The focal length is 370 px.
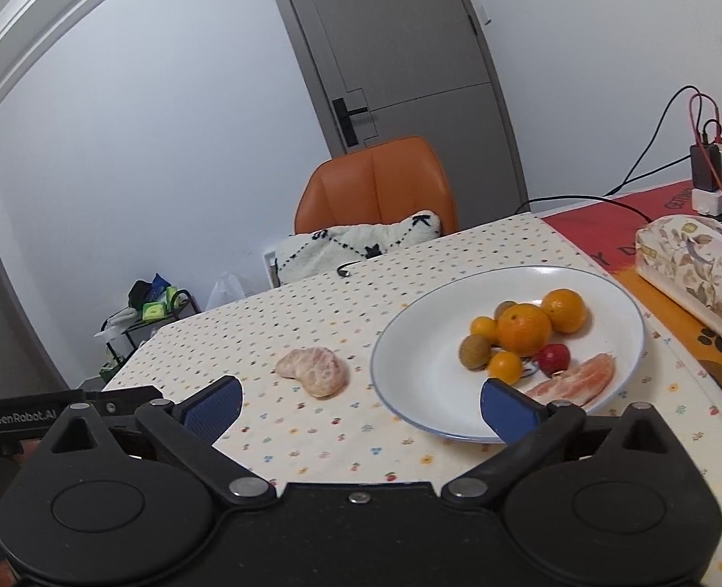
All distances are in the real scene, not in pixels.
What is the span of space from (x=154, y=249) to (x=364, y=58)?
1522 millimetres

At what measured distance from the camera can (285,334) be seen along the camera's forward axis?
467 mm

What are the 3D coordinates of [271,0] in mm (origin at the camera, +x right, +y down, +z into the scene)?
(-435, -1433, 1373)

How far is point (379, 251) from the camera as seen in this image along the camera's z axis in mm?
944

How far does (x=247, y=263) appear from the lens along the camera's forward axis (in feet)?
6.346

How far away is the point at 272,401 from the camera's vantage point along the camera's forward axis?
1.126ft

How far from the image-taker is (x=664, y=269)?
10.32 inches

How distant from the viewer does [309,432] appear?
0.941 ft

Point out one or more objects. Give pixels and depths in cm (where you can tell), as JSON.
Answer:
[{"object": "white plate", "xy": [399, 360], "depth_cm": 29.6}, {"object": "floral tissue box", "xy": [689, 270]}, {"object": "peeled citrus segment", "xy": [579, 380], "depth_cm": 19.6}, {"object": "power strip", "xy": [714, 195]}, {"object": "small red fruit", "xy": [554, 358], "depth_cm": 23.3}]

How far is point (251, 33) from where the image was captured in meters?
1.448

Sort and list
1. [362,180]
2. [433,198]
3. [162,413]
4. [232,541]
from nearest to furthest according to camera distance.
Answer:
[232,541] → [162,413] → [433,198] → [362,180]

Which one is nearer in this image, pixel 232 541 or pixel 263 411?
pixel 232 541

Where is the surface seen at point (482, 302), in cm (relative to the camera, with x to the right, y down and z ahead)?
(11.4, 0.9, 33.9)

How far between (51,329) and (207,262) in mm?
1614

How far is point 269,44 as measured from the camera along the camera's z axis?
1477mm

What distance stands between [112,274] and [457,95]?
2.213 m

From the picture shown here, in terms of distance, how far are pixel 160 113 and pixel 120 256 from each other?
888 millimetres

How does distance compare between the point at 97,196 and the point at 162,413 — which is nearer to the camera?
the point at 162,413
